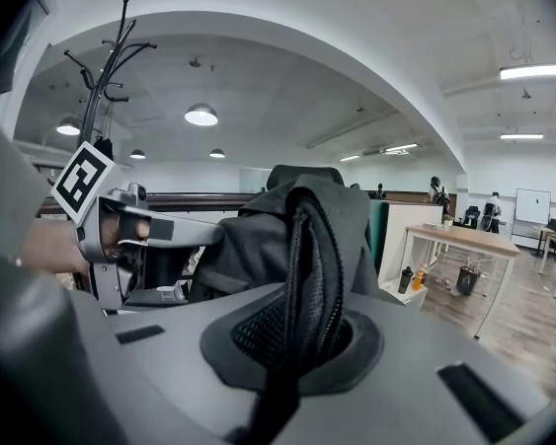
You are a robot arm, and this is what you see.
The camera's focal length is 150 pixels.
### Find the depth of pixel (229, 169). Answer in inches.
approx. 207.5 in

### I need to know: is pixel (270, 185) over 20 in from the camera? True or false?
true

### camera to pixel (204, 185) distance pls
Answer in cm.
approx. 510.1 cm

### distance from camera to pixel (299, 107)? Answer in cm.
approx. 311.2 cm

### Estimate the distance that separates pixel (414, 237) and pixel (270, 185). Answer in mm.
approx. 1479 mm

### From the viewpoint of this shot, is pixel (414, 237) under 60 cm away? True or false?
false

